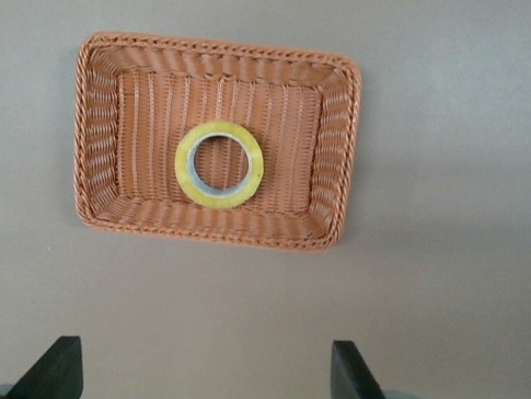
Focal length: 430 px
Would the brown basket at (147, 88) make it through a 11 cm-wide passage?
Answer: No
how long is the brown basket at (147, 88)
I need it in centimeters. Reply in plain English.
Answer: In real life, the brown basket at (147, 88) is about 34.4 cm long.
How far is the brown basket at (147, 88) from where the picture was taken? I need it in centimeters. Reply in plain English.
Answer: The brown basket at (147, 88) is at a depth of 56.8 cm.
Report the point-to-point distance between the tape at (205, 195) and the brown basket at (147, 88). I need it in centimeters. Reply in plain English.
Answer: The tape at (205, 195) and the brown basket at (147, 88) sit about 16.7 cm from each other.
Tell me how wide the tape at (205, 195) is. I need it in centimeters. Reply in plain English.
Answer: The tape at (205, 195) is approximately 11.1 cm in width.
